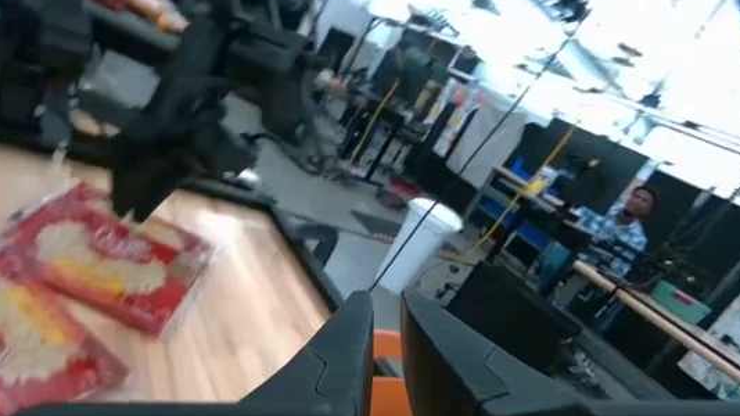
Relative to the gripper, the popcorn bag at (126, 268) is on the left.
The remaining forward travel before the fingers are even with the popcorn bag at (126, 268) is 0.300 metres.
